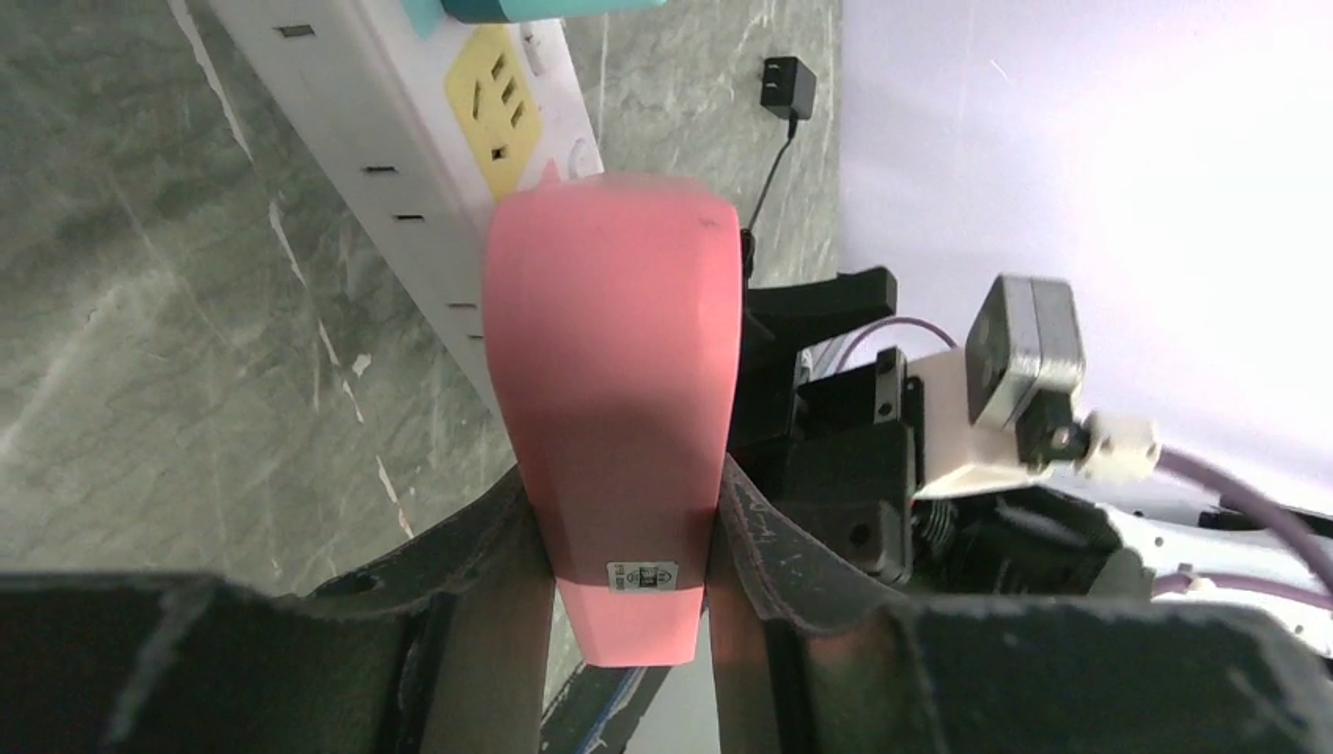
If you rotated this photo by 180 degrees, would the pink block at (613, 247) be the lower of the two, compared with the black plug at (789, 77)?
no
Which of the pink block at (613, 247) or the black plug leaves more empty space between itself and the bottom of the image?
the black plug
Towing the black plug and the pink block at (613, 247) away from the lens together, is the pink block at (613, 247) the trailing one?
yes
